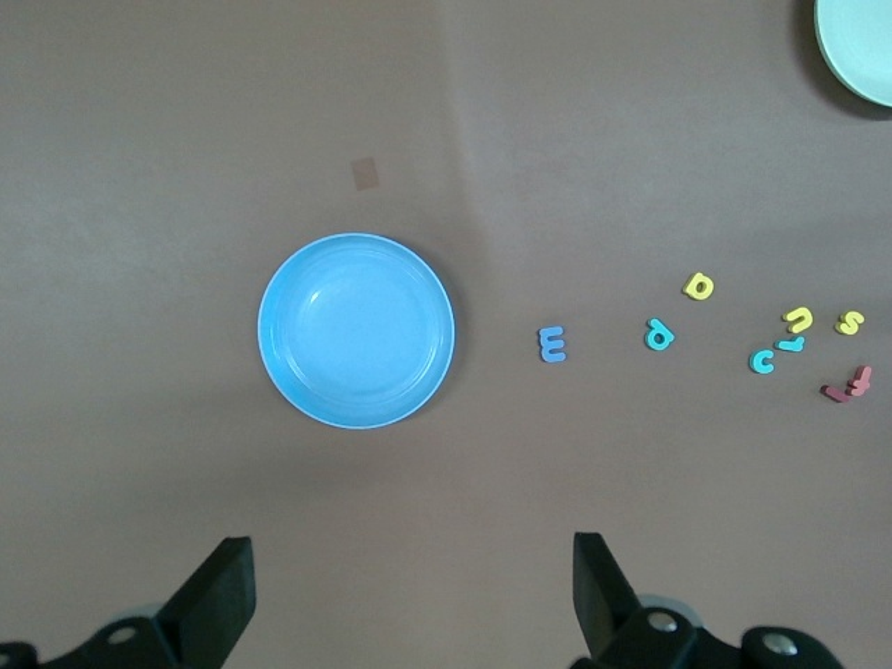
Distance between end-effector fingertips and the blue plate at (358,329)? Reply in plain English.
The gap between the jaw tips and the blue plate at (358,329) is about 41.2 cm.

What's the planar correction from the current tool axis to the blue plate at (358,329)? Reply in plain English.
Aligning the claw with the blue plate at (358,329) in gripper coordinates takes 8.5 cm left and 3.9 cm up.

